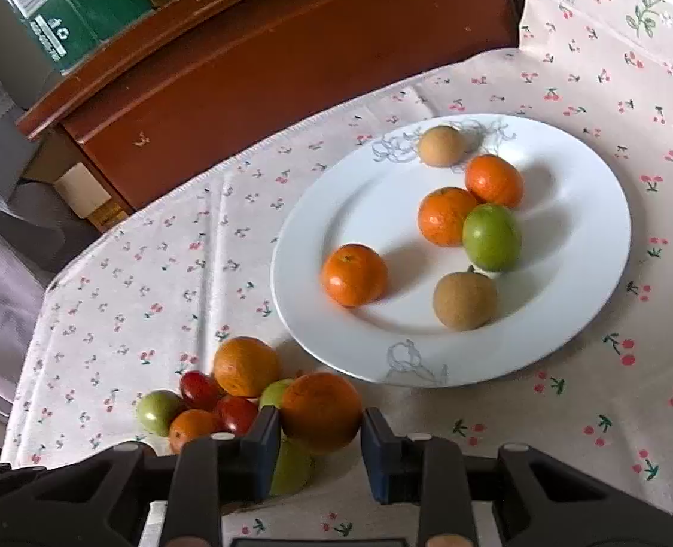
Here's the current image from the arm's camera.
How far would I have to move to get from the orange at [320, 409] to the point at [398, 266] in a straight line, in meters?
0.123 m.
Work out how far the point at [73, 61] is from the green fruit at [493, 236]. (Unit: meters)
0.365 m.
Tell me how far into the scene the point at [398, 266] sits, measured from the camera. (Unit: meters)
0.242 m.
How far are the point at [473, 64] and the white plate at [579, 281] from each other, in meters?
0.255 m.
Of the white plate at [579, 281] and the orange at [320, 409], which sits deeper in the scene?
The white plate.
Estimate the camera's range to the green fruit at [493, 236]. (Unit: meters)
0.196 m.
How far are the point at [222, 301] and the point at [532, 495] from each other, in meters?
0.252 m.
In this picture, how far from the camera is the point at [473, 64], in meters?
0.354 m.
